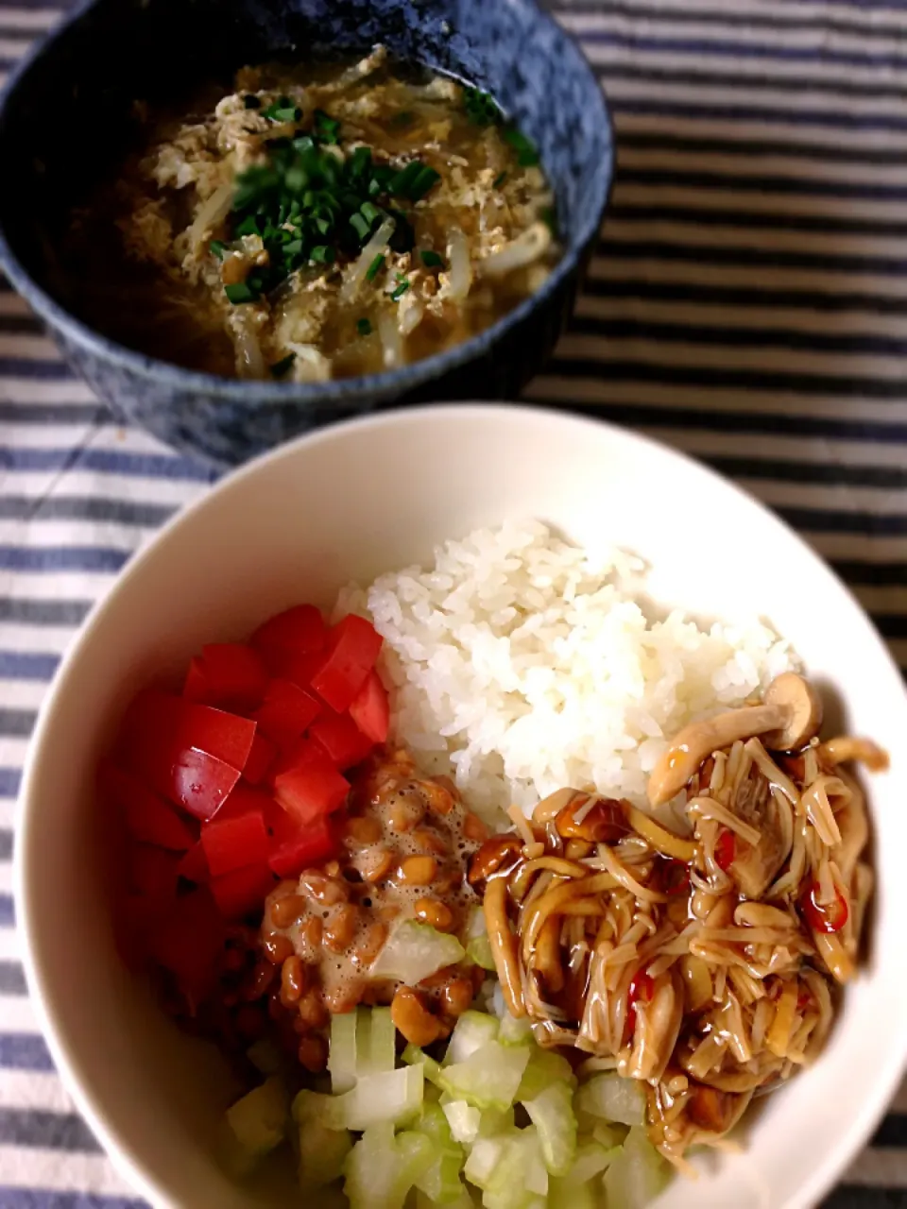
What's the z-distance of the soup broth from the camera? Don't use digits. thirty-four centimetres
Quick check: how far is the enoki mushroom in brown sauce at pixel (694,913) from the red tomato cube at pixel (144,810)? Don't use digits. nine centimetres
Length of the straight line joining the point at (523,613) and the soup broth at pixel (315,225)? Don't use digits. nine centimetres
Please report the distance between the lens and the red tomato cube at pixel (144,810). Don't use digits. twenty-nine centimetres
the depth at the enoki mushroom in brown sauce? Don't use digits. twenty-eight centimetres
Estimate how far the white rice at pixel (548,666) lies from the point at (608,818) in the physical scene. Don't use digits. four centimetres
